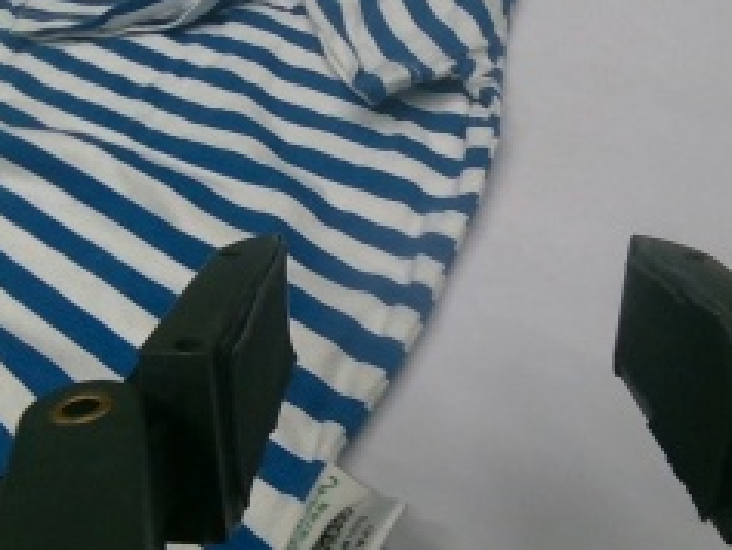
Input: From the viewpoint of this shot, is the spot at 390,75 under 40 centimetres away?
Output: yes
Input: How far is the spot at 390,75 to the white care label at 328,548?
Output: 15.5 centimetres
Input: depth check: the spot at 492,298 beyond the white care label at 328,548?
Output: yes
Input: Find the depth of the spot at 94,276.
Output: 19.9 centimetres
Input: Is the camera more than 10 centimetres away from the spot at 375,50?
Output: yes
